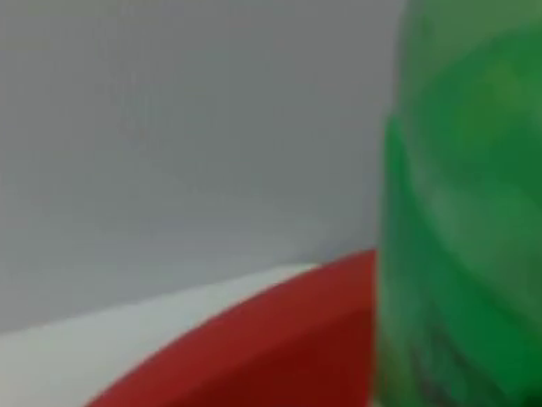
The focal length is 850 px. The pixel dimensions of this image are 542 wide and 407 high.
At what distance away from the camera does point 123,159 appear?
25.3 centimetres

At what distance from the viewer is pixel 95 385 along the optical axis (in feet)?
0.813

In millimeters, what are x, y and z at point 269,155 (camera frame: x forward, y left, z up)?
(272, 0, 15)

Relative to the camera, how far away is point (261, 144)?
10.58 inches

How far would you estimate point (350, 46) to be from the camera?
0.261 meters

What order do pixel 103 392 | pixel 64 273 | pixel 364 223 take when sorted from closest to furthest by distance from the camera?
pixel 103 392
pixel 64 273
pixel 364 223

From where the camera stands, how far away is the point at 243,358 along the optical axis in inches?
8.81

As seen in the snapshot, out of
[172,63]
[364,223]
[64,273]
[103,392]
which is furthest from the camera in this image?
[364,223]

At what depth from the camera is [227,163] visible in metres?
0.268

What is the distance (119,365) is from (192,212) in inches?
2.12

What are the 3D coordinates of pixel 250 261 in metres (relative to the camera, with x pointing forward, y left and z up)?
(0.293, 0.007, -0.020)

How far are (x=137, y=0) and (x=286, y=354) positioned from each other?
102mm

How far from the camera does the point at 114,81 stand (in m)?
0.239

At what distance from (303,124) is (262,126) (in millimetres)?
14

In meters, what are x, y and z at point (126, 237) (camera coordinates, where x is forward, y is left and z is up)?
(0.269, 0.046, -0.011)

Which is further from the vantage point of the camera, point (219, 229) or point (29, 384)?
point (219, 229)

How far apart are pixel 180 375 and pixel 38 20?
99mm

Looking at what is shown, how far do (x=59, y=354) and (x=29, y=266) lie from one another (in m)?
0.029

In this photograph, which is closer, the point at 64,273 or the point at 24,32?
the point at 24,32

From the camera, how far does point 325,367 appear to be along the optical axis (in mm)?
234

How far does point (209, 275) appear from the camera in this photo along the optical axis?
0.289 metres

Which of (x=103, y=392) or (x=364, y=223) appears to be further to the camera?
(x=364, y=223)

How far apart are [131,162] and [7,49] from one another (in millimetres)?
50
